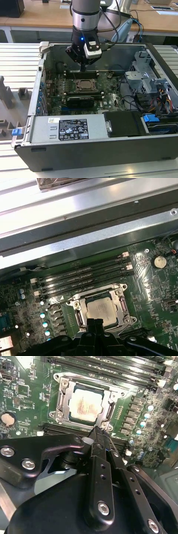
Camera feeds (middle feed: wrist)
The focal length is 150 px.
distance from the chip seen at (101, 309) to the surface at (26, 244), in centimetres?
17.1 centimetres.
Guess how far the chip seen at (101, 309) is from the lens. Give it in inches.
9.1 inches.
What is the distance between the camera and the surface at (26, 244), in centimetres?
9.2 centimetres.
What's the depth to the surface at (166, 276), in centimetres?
24.3 centimetres.
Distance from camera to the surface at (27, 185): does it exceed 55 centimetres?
No.
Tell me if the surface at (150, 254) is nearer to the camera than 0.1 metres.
No.
